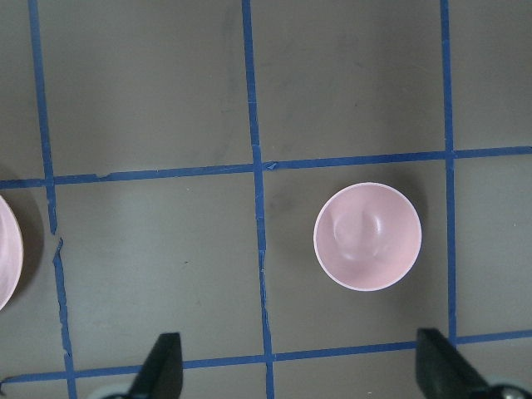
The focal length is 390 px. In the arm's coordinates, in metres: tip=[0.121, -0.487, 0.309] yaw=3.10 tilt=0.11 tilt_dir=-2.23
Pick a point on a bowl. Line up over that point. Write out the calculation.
Bowl: at (368, 226)
Spot straight below the gripper: (264, 244)
Gap right in the image: about 0.125 m
Gap up in the image: about 0.018 m
Image right, in the arm's axes = (cos(yaw), sin(yaw)) = (cos(3.10), sin(3.10)) = (-0.999, 0.042)
Image up, in the arm's axes = (-sin(yaw), cos(yaw)) = (-0.042, -0.999)
Move = gap right * image right + gap up * image up = 0.125 * (-0.999, 0.042) + 0.018 * (-0.042, -0.999) = (-0.126, -0.013) m
New position = tip + move = (0.121, -0.487) + (-0.126, -0.013) = (-0.005, -0.500) m
Length of the move = sqrt((-0.126)^2 + (-0.013)^2) = 0.127 m
Already lined up (within 0.02 m)? 0.127 >= 0.02, so no
